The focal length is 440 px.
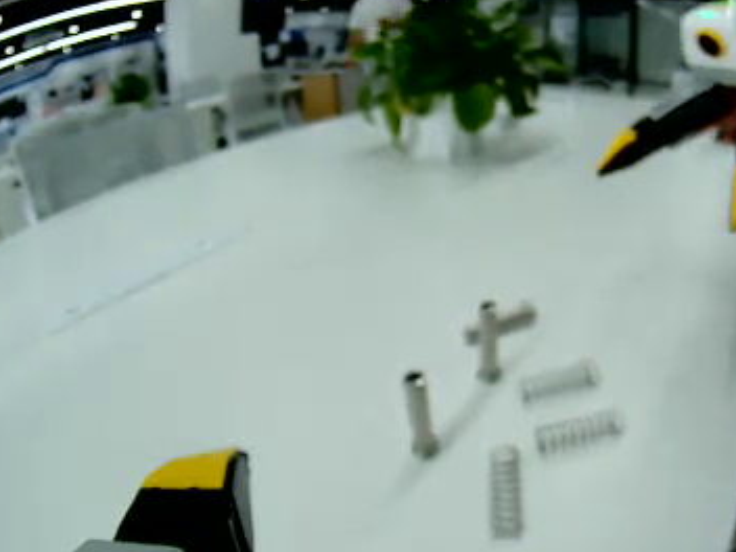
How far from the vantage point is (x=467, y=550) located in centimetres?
18.5

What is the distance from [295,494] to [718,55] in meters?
0.41

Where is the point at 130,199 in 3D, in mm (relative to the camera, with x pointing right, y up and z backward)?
(-510, 143, -831)

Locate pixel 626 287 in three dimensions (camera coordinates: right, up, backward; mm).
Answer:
(230, -13, -352)

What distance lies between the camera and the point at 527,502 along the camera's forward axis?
0.20m

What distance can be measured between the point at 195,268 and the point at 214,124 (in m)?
2.72

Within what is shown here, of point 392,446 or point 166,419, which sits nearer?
point 392,446

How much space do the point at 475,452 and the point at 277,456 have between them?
0.394 feet

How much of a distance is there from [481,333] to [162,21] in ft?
21.48

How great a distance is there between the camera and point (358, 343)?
1.135ft

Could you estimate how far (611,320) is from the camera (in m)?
0.32

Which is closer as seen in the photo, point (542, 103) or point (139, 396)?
point (139, 396)

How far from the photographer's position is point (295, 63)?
5.43 m

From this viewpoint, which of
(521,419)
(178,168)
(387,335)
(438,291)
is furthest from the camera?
(178,168)

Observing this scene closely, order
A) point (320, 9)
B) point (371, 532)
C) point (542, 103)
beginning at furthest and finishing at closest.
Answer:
1. point (320, 9)
2. point (542, 103)
3. point (371, 532)

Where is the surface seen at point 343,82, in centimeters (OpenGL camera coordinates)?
(-32.2, 190.5, -418.2)

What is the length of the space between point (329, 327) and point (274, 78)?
308.3cm

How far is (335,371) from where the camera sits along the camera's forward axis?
32.1 cm

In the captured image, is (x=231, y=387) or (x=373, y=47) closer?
(x=231, y=387)

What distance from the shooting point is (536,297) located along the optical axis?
0.36 metres

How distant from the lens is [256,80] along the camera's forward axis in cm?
295.4

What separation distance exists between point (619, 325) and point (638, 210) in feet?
0.89

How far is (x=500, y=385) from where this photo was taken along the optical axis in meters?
0.28
